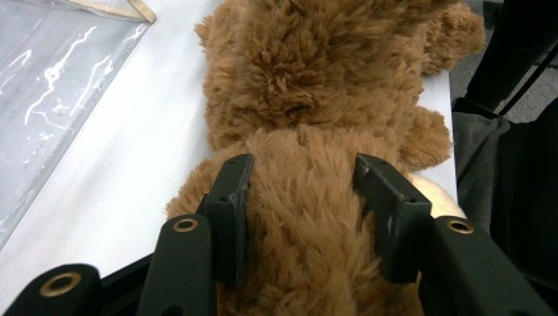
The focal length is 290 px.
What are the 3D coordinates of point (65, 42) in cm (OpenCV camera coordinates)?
(-20.1, -10.9, 26.7)

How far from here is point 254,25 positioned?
12.7cm

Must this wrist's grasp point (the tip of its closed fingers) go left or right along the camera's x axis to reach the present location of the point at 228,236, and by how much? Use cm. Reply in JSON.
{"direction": "left", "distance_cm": 2.3}

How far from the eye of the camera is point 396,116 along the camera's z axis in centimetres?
14.9

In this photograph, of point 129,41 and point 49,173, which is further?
point 129,41

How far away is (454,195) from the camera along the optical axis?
0.203m

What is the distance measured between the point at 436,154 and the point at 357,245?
0.411ft

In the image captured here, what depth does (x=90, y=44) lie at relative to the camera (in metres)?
0.265

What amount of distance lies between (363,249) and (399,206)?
0.017 meters

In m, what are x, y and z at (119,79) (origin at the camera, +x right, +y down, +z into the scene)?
(-0.140, -0.069, 0.249)

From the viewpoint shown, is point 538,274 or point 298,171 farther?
point 538,274

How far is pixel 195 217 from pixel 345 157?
0.193 ft

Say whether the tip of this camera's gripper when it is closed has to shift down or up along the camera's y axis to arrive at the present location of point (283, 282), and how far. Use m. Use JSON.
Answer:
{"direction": "down", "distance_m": 0.032}

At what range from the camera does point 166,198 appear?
206 mm

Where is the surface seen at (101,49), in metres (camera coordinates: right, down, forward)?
(-0.164, -0.101, 0.263)

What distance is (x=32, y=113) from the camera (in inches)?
9.29

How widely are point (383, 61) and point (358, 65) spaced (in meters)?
0.011

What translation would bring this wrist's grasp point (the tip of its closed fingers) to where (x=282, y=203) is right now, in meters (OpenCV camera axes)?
(-0.009, 0.006, -0.028)

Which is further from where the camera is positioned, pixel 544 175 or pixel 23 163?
pixel 544 175

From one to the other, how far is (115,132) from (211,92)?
0.112 m

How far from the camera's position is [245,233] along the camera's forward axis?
0.268 ft

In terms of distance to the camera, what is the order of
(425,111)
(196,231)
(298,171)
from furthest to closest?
(425,111), (298,171), (196,231)

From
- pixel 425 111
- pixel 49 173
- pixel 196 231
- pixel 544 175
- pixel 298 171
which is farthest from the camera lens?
pixel 544 175

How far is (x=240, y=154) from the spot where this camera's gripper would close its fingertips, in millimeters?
27

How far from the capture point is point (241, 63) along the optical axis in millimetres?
134

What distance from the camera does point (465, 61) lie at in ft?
3.513
